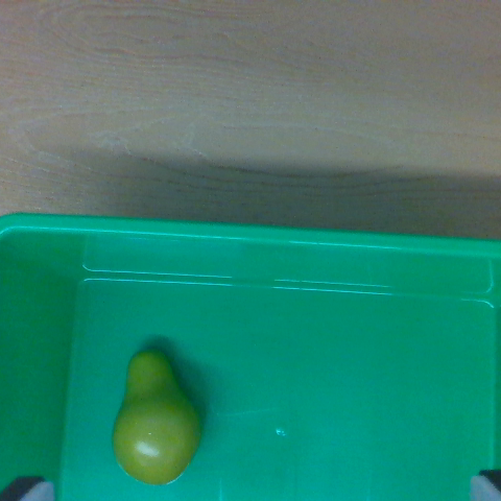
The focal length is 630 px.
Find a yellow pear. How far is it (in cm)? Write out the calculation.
Location: (156, 428)
Endpoints: (145, 481), (172, 371)
Apparent span = √((172 - 145)² + (481 - 371)²) = 113 px
Physical span ≈ 8.1 cm
Depth = focal length · physical span / apparent span = 630 · 8.1 / 113 = 45.2 cm
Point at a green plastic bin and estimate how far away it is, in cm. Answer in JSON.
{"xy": [353, 365], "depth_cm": 51.9}
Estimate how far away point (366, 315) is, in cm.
52.3
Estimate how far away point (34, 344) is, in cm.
45.2
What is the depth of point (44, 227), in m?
0.389
